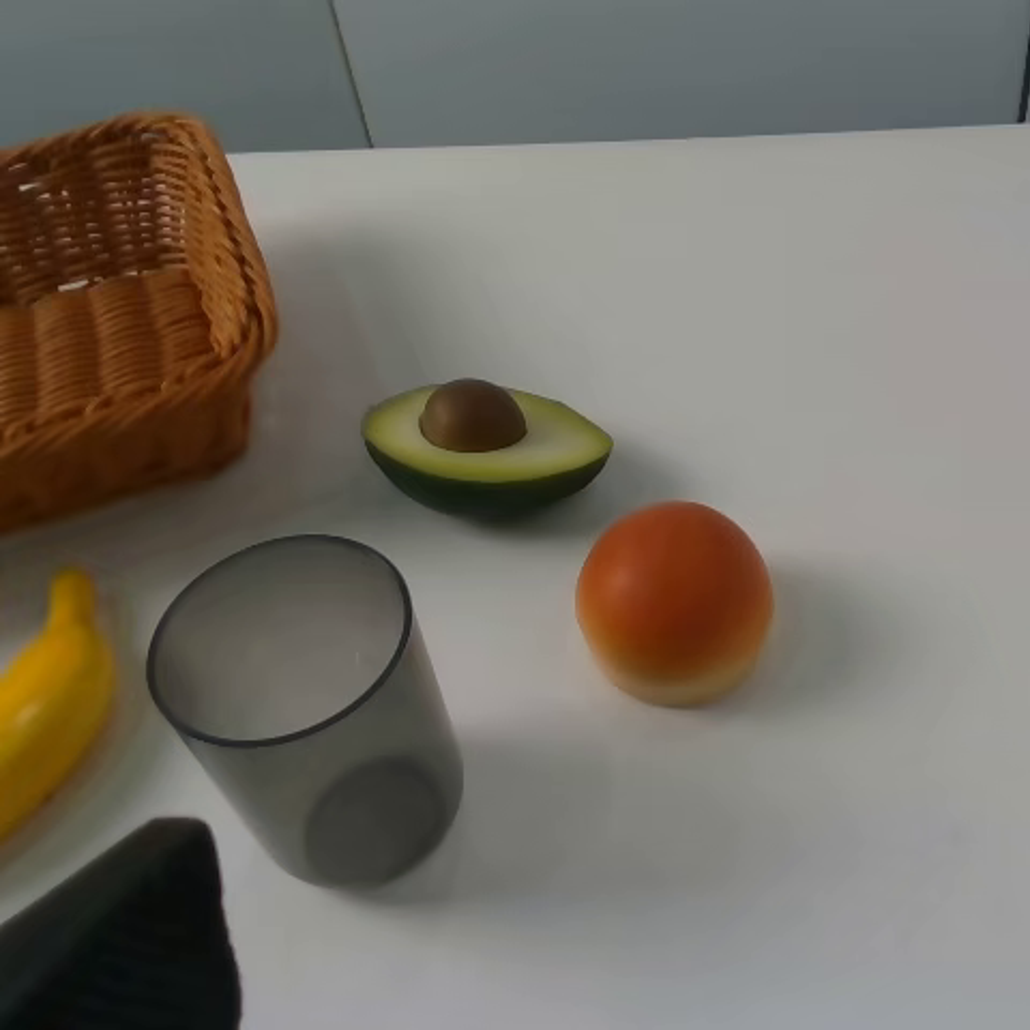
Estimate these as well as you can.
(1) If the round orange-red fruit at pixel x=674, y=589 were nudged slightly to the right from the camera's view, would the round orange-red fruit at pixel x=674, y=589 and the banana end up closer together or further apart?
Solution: Further apart
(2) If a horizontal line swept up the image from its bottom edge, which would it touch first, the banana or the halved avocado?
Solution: The banana
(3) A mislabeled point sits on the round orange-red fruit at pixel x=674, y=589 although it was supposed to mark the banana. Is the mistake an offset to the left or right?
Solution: Right
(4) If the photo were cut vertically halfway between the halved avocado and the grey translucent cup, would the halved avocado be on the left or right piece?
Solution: Right
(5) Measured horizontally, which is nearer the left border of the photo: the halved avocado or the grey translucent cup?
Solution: The grey translucent cup
